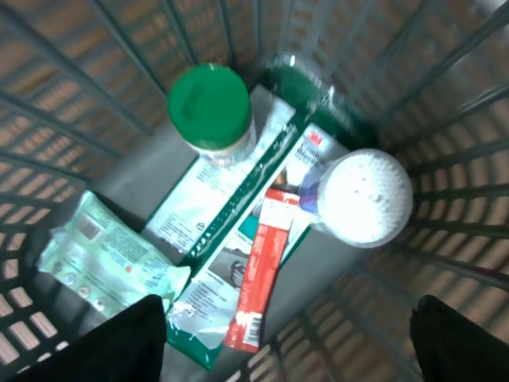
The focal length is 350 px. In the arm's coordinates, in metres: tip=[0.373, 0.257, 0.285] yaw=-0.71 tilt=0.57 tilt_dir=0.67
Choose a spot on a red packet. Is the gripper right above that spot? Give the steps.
Red packet: at (280, 205)
Spot straight below the gripper: (256, 251)
Offset right in the image ≈ 0.023 m
Offset up in the image ≈ 0.045 m
Image right, in the arm's axes = (cos(yaw), sin(yaw)) = (cos(-0.71), sin(-0.71)) = (0.758, -0.652)
Image up, in the arm's axes = (-sin(yaw), cos(yaw)) = (0.652, 0.758)
Move = offset right · image right + offset up · image up = 0.023 · (0.758, -0.652) + 0.045 · (0.652, 0.758) = (0.047, 0.019) m
Goal = tip + move = (0.373, 0.257) + (0.047, 0.019) = (0.420, 0.276) m
Length of the move = √(0.047² + 0.019²) = 0.051 m
Lined up (within 0.02 m)? 0.051 ≥ 0.02, so no
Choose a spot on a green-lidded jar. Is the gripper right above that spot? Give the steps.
Green-lidded jar: at (209, 101)
Spot straight below the gripper: (256, 251)
Offset right in the image ≈ -0.041 m
Offset up in the image ≈ 0.123 m
Image right, in the arm's axes = (cos(yaw), sin(yaw)) = (cos(-0.71), sin(-0.71)) = (0.758, -0.652)
Image up, in the arm's axes = (-sin(yaw), cos(yaw)) = (0.652, 0.758)
Move = offset right · image right + offset up · image up = -0.041 · (0.758, -0.652) + 0.123 · (0.652, 0.758) = (0.049, 0.120) m
Goal = tip + move = (0.373, 0.257) + (0.049, 0.120) = (0.422, 0.377) m
Length of the move = √(0.049² + 0.120²) = 0.130 m
Lined up (within 0.02 m)? 0.130 ≥ 0.02, so no
